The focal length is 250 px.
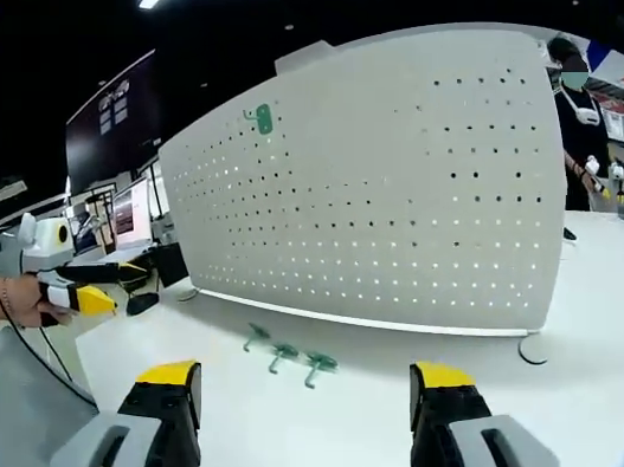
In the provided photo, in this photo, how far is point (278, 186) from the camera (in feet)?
1.158

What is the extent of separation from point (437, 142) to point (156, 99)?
2.473 ft

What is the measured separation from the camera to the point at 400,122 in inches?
9.68

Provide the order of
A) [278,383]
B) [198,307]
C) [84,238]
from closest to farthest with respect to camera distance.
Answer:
[278,383] < [198,307] < [84,238]

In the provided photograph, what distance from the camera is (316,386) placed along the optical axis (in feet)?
0.811

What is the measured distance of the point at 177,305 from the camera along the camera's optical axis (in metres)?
0.513

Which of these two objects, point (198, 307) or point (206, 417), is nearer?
point (206, 417)

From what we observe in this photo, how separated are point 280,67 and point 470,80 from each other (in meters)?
3.165

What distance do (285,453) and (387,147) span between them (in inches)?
13.06

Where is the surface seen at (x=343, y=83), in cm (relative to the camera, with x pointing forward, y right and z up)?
(26.1, 4.0, 18.1)

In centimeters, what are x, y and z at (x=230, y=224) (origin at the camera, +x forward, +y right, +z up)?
(43.0, -14.5, 1.8)

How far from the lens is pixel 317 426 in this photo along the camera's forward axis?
191mm

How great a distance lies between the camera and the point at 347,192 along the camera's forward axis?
0.999 feet

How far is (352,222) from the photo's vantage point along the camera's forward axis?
0.318m

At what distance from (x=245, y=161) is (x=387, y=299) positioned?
29.2 cm

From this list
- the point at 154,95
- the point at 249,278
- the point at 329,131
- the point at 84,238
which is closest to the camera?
the point at 329,131

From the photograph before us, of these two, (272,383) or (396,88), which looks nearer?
(396,88)

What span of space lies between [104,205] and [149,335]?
16.327 feet

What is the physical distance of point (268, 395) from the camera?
241 millimetres

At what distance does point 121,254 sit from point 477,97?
106.0 cm

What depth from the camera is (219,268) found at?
1.612 ft

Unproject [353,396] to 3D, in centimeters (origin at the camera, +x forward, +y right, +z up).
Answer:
(22.3, 4.6, -17.2)

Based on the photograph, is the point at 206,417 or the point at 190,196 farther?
the point at 190,196
